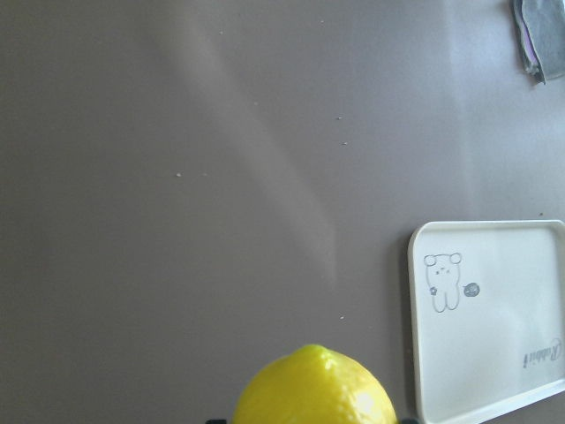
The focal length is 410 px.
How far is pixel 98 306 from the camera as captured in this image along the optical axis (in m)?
0.295

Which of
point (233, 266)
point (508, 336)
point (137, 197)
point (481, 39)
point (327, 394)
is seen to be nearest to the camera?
point (327, 394)

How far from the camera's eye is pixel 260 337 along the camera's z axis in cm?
35.2

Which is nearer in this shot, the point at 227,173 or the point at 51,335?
the point at 51,335

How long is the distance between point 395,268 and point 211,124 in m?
0.239

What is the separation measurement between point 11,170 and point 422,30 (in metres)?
0.457

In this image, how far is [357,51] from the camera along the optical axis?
44.3 centimetres

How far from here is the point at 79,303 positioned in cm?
28.9

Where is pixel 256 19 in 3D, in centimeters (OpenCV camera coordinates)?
(-2.5, -18.3, 38.6)

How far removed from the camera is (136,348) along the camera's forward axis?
0.304 m

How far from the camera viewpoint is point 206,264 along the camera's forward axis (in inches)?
13.24

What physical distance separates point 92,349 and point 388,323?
275 mm

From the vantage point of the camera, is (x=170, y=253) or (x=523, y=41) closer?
(x=170, y=253)

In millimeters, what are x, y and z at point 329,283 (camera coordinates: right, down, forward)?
(45, 66, 391)

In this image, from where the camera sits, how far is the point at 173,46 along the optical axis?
34.4 centimetres

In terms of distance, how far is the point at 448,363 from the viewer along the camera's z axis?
45.0cm

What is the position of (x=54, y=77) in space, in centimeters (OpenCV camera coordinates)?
(-16.6, -10.0, 29.8)

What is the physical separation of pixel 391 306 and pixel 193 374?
8.28 inches

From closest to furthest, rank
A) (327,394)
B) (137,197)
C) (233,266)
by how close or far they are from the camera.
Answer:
1. (327,394)
2. (137,197)
3. (233,266)

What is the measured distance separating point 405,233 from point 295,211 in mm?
139

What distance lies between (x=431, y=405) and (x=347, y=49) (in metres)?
0.385

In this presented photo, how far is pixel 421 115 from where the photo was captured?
1.568 ft
